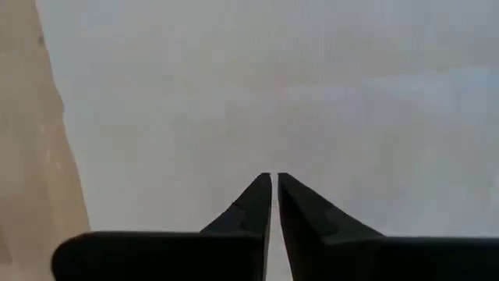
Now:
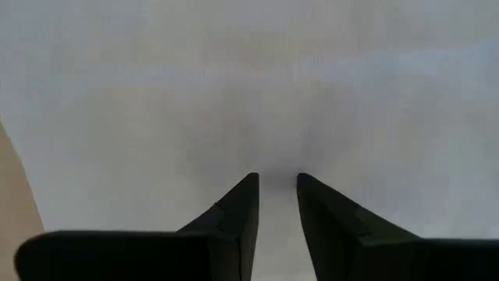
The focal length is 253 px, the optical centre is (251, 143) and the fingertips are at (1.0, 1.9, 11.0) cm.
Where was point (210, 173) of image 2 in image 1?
[222, 178]
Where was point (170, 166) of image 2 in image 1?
[190, 172]
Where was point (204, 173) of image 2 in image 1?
[217, 178]
